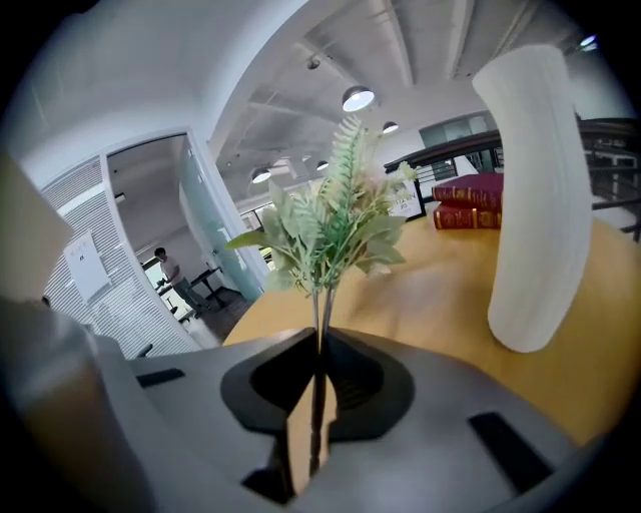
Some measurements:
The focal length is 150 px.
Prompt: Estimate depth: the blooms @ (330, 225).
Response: About 0.4 feet

